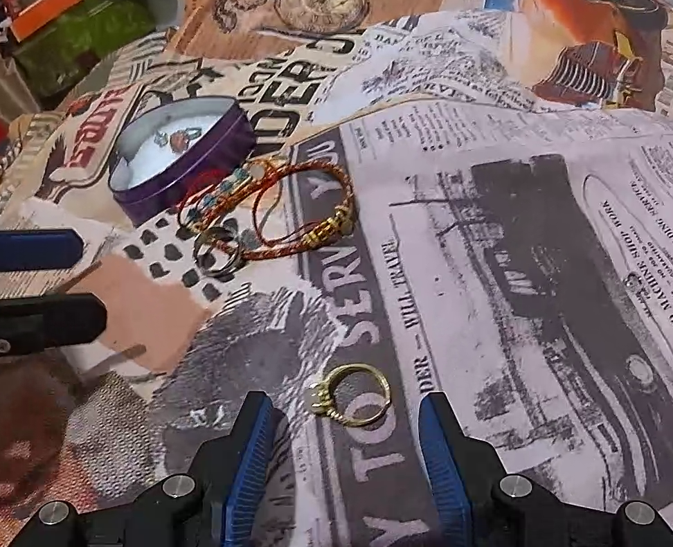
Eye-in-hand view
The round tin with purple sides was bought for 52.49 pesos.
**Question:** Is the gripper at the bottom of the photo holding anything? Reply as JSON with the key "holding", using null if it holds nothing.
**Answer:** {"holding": null}

**Question:** Say which is more distant from the camera: point [315, 449] or point [219, 108].
**Answer:** Point [219, 108].

**Question:** Point [658, 320] from the newspaper-print blanket located at [561, 272], distance, in cm?
**Answer:** 5.1 centimeters.

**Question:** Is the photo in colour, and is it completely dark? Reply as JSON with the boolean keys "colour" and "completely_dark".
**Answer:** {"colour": true, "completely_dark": false}

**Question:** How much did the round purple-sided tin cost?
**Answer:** 52.49 pesos

**Question:** Checking: how far is the newspaper-print blanket located at [561, 272] from my camera right now, in cm?
**Answer:** 16.3 centimeters.

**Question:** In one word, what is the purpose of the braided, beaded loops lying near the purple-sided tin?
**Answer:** Adornment

